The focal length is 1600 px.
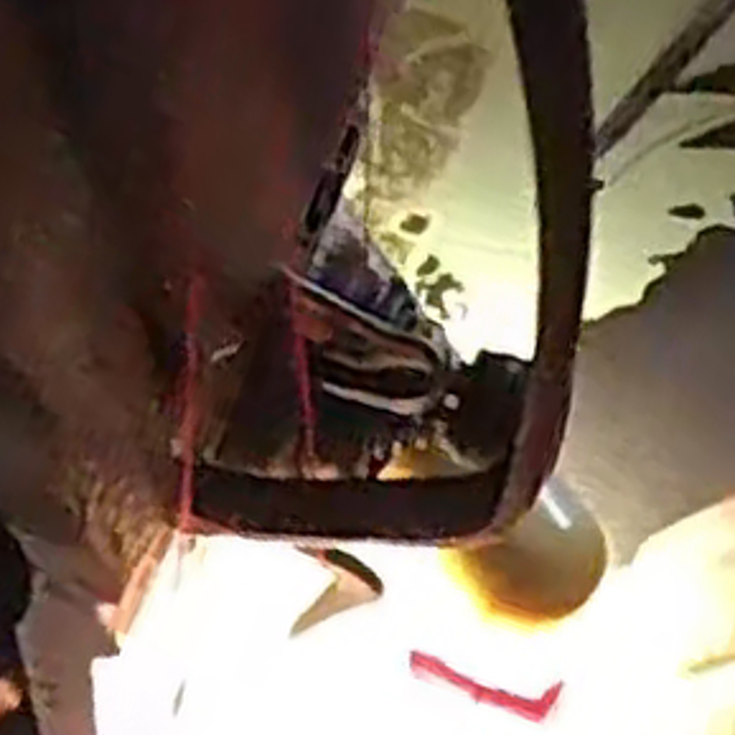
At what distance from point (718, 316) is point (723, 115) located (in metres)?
0.051

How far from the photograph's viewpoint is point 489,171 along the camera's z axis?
35.1 centimetres

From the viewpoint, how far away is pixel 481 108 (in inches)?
14.15

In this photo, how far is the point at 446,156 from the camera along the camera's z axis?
0.350 m

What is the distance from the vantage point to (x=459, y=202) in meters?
0.344

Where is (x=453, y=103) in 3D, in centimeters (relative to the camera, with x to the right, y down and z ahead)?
(2.0, -6.0, 35.9)

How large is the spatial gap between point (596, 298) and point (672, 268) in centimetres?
1.8

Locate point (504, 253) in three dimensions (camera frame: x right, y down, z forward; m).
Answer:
(0.029, -0.024, 0.334)

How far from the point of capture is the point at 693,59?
0.356 m

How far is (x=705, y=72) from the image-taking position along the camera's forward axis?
0.354 meters

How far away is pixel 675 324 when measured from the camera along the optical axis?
322 mm

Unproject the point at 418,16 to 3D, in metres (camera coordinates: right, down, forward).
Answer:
(0.012, -0.083, 0.374)

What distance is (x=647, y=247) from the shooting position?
33.1cm

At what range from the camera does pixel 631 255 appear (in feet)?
1.084
